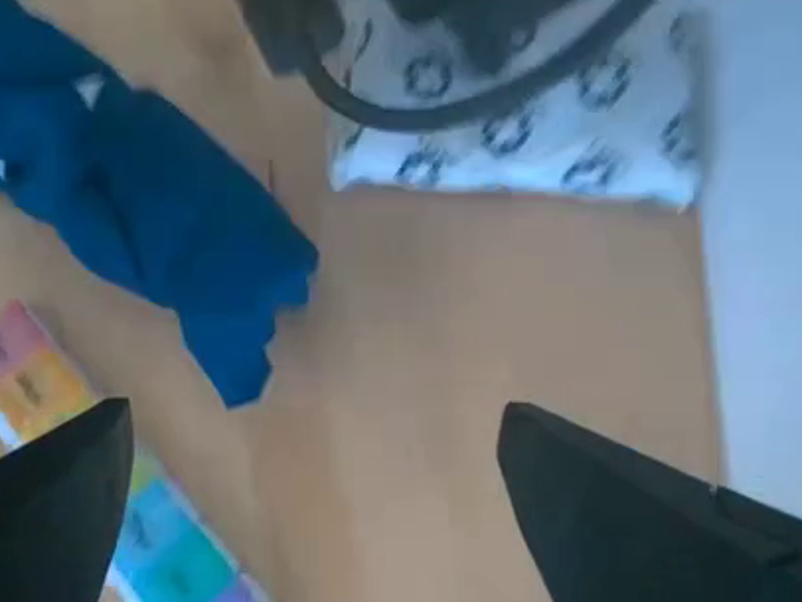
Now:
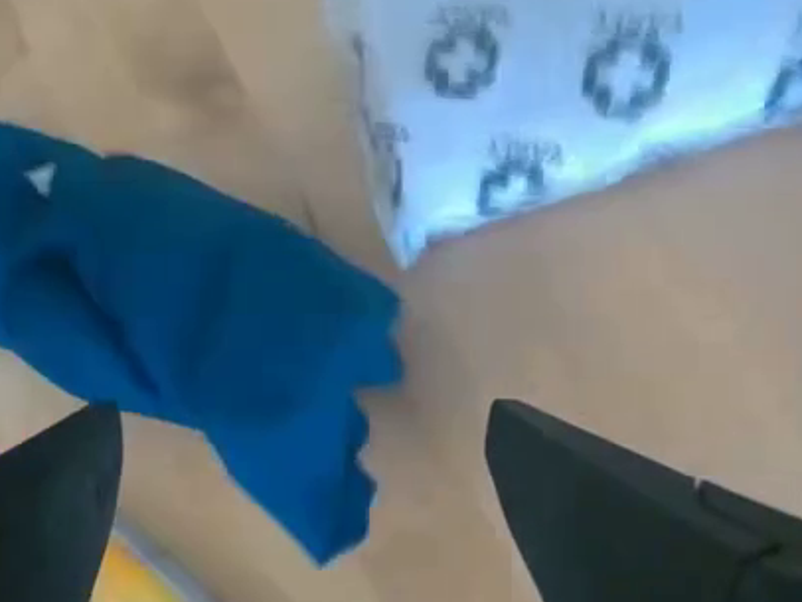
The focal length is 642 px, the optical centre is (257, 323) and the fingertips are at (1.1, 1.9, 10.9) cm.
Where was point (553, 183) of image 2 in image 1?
[443, 177]
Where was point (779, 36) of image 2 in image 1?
[583, 144]
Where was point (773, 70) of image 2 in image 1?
[572, 161]
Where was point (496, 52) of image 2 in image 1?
[449, 83]
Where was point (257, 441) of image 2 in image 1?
[208, 325]
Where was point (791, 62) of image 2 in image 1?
[582, 160]
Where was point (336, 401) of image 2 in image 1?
[263, 313]
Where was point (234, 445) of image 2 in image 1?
[192, 324]
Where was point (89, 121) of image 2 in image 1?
[122, 43]
